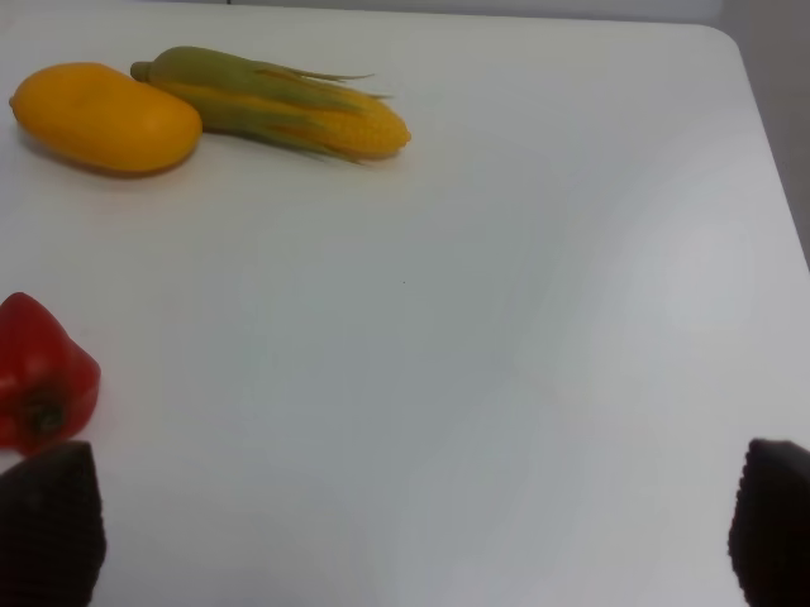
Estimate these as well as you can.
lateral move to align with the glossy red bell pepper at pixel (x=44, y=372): left: 15.7 centimeters
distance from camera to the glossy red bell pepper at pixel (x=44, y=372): 34.6 centimeters
